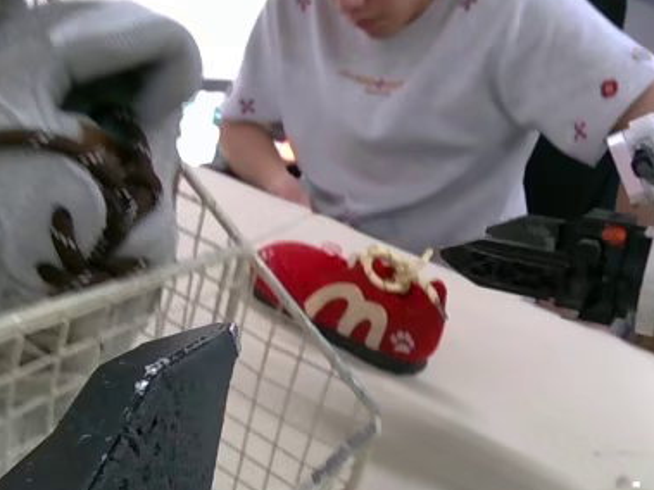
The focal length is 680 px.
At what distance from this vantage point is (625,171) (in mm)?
361

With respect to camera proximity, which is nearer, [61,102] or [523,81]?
[61,102]

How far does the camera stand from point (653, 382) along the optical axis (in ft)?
1.95

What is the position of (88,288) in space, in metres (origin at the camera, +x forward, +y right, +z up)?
(0.184, -0.061, -0.012)

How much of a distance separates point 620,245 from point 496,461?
16.0 cm

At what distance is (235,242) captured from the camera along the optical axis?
0.24m

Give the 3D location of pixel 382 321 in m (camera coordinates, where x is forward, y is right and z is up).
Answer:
(0.473, 0.039, -0.053)

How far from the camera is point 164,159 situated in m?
0.20

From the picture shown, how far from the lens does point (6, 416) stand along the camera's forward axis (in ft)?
0.58

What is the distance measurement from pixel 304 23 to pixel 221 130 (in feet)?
0.66

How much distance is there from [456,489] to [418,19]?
2.250ft

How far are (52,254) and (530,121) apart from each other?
76.3 centimetres

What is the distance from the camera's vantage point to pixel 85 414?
0.07 m

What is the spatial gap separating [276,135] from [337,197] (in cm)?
14.4

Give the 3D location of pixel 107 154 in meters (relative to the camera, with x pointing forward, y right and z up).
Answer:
(0.184, -0.056, 0.023)

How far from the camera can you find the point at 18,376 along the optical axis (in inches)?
7.02

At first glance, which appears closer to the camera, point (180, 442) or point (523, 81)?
point (180, 442)

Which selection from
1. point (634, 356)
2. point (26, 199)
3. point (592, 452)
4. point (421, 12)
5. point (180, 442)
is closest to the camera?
point (180, 442)

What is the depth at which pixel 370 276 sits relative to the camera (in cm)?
47.0

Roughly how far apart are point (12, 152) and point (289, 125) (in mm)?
873

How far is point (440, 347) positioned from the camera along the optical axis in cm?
54.8

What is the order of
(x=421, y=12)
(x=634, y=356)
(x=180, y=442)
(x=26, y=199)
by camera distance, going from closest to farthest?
(x=180, y=442), (x=26, y=199), (x=634, y=356), (x=421, y=12)

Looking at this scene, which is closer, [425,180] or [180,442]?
[180,442]
